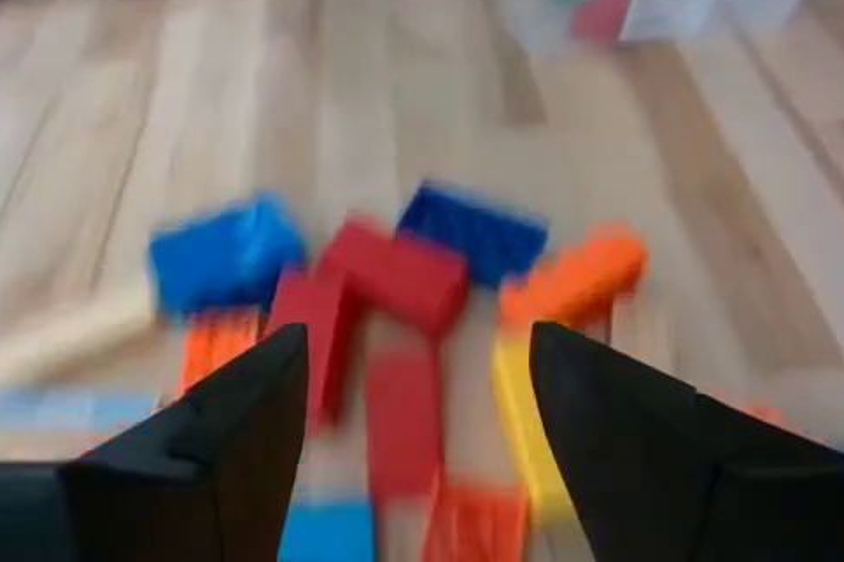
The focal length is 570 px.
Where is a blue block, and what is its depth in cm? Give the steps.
Pixel: (223, 256)
Edges: (158, 289), (301, 238)
Size in the image = √((301 − 158)² + (289 − 238)²) = 152 px
True size ≈ 6.6 cm
Distance = focal length × true size ÷ size in the image = 570 × 6.6 ÷ 152 = 24.8 cm
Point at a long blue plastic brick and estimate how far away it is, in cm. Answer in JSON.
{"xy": [328, 529], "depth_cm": 19.9}
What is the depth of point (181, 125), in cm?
35.1
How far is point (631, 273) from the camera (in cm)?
23.2
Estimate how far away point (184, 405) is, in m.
0.071
